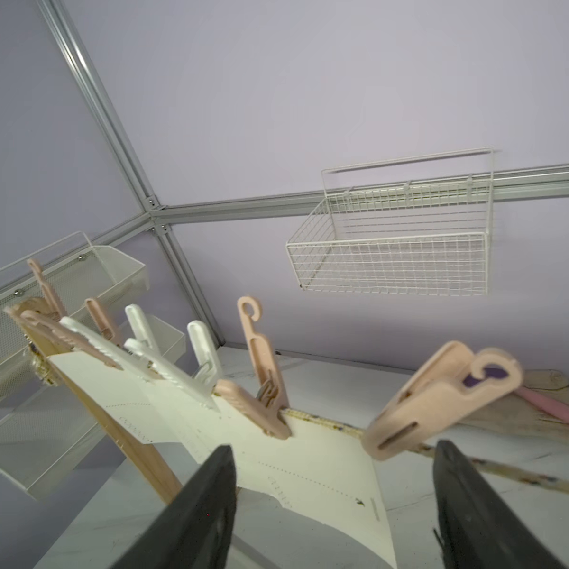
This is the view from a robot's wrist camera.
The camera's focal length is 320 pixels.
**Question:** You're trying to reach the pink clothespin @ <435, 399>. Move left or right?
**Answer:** right

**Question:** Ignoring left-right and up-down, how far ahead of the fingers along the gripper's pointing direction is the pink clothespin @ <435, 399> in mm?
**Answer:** ~19mm

